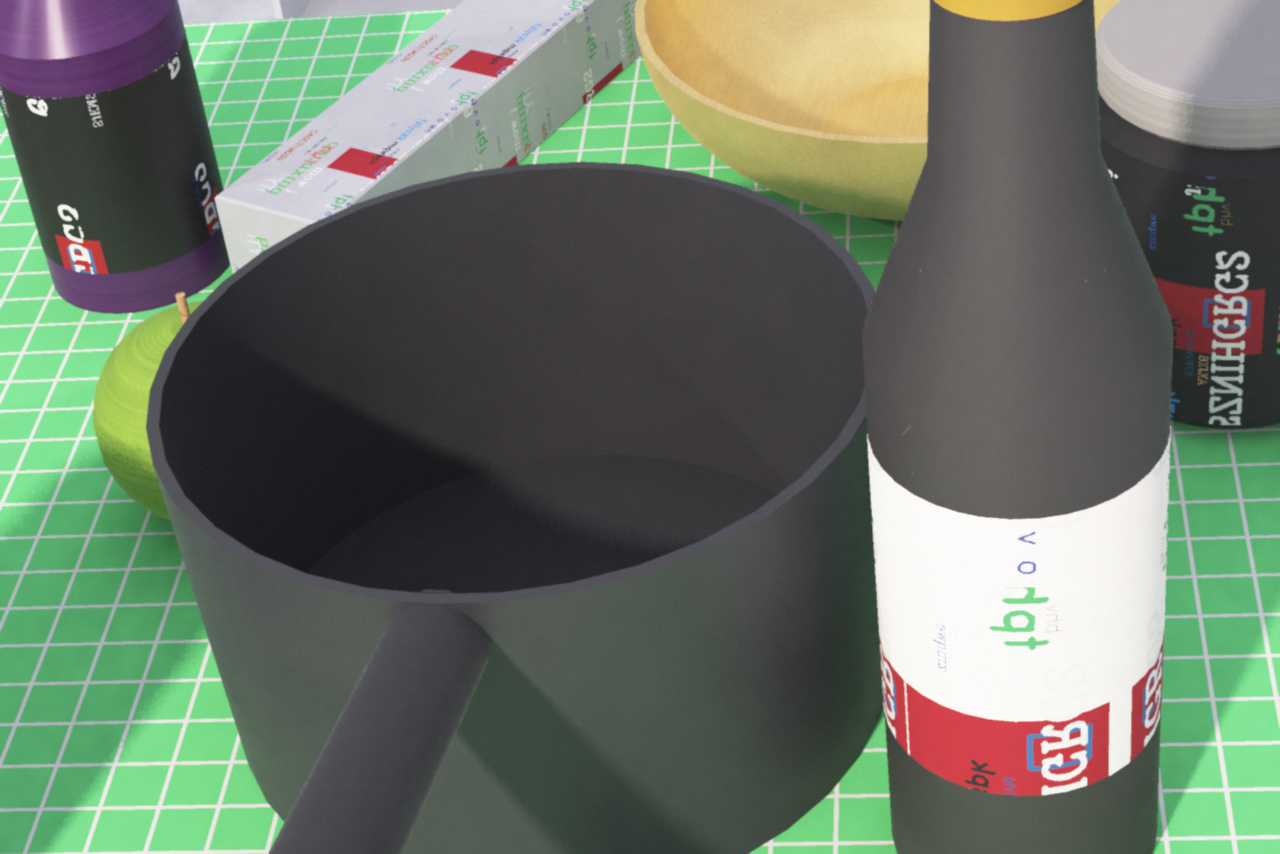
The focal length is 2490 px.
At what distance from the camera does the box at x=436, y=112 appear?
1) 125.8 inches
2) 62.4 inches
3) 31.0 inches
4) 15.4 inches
3)
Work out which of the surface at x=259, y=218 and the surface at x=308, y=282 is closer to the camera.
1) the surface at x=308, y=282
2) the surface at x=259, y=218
1)
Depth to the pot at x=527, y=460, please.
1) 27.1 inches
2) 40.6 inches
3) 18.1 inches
1)
